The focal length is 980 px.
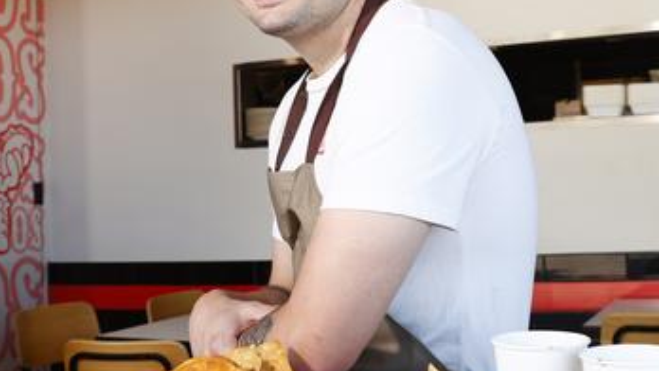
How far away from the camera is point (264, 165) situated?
565 cm

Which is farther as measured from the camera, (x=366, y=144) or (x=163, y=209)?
(x=163, y=209)

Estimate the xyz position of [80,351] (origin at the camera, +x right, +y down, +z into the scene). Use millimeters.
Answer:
(-879, 585, 3428)

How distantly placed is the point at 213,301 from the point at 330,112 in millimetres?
398

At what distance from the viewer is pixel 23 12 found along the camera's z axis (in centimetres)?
598

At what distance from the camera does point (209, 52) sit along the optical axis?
5.76 m

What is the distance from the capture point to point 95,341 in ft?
11.5

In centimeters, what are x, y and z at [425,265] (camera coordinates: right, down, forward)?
(15, 13, 155)

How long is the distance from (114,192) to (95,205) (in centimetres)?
16

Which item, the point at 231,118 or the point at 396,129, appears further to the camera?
the point at 231,118

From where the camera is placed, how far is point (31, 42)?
238 inches

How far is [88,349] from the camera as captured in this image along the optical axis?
3414 millimetres

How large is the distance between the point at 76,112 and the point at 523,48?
9.13ft

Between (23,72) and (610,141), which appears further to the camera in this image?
(23,72)

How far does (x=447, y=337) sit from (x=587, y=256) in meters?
3.62

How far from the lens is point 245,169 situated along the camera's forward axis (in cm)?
567

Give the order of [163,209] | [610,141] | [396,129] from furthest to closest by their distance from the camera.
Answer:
[163,209]
[610,141]
[396,129]

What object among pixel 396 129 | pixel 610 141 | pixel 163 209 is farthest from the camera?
pixel 163 209

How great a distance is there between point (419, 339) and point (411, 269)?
0.11m

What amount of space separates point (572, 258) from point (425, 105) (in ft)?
12.4

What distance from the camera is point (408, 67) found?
4.88 ft

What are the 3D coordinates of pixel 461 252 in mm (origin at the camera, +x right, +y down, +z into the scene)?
(203, 104, 1545)

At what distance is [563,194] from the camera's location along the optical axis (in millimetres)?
5061
